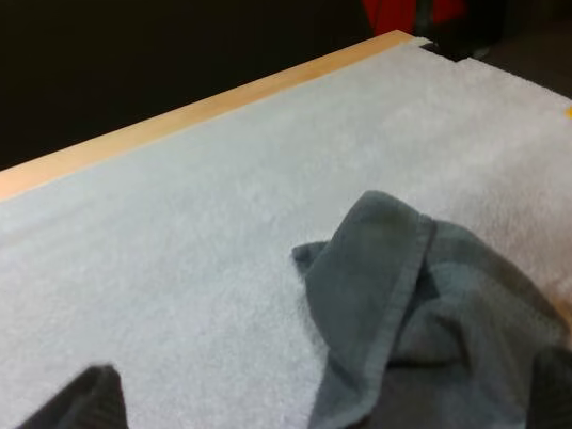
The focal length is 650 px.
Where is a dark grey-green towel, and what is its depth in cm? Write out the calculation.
Location: (434, 328)
Opposite edges: (311, 310), (554, 310)
Size in the image = 554 - 311 = 243 px
Physical size: about 18.9 cm
Distance from the camera = focal length * physical size / size in the image = 650 * 18.9 / 243 = 50.6 cm
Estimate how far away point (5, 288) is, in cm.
57.4
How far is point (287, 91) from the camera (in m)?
0.816
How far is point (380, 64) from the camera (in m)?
0.856
